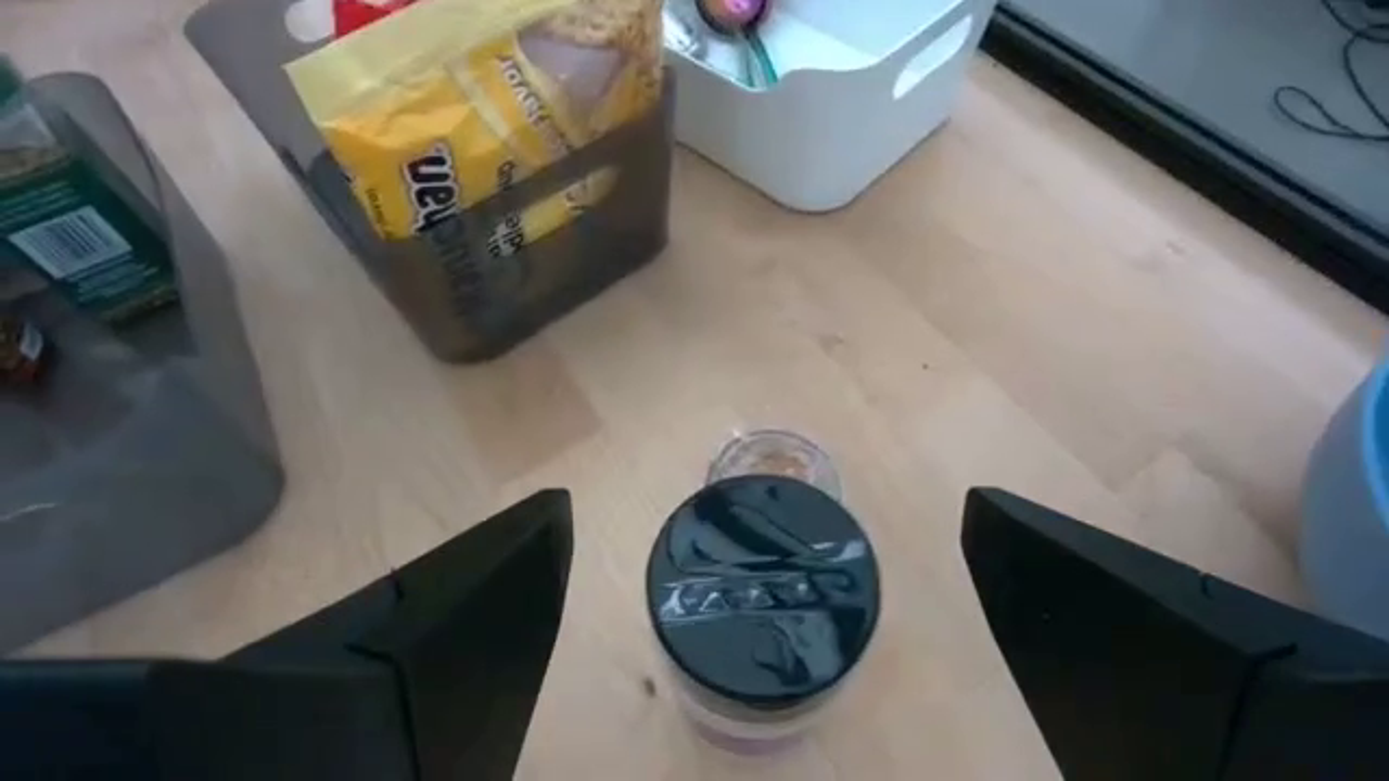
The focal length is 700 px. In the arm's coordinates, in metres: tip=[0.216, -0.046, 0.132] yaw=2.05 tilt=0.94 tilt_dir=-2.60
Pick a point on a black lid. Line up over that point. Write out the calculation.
Black lid: at (760, 591)
Going straight down, the gripper lands at: (766, 595)
Error right in the picture ≈ -0.002 m
Error up in the picture ≈ 0.001 m
Picture right, in the arm's axes = (cos(yaw), sin(yaw)) = (cos(2.05), sin(2.05)) = (-0.461, 0.887)
Picture up, in the arm's axes = (-sin(yaw), cos(yaw)) = (-0.887, -0.461)
Move = error right × picture right + error up × picture up = -0.002 × (-0.461, 0.887) + 0.001 × (-0.887, -0.461) = (0.000, -0.002) m
New position = tip + move = (0.216, -0.046) + (0.000, -0.002) = (0.216, -0.048) m
Distance to move = √(0.000² + (-0.002)²) = 0.002 m
Lined up before moving (within 0.02 m)? 0.002 < 0.02, so yes
